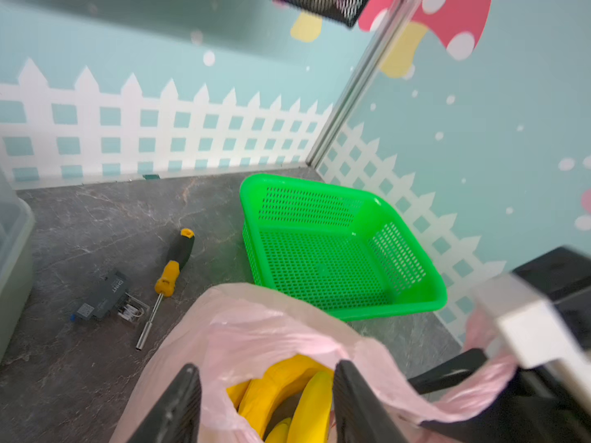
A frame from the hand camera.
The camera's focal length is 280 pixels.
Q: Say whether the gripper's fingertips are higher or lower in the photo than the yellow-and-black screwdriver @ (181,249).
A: Lower
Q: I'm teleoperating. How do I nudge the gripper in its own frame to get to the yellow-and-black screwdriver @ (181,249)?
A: 12.8 centimetres to the left, 11.4 centimetres down, 30.6 centimetres forward
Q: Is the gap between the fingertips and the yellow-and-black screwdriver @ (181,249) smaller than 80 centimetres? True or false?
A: True
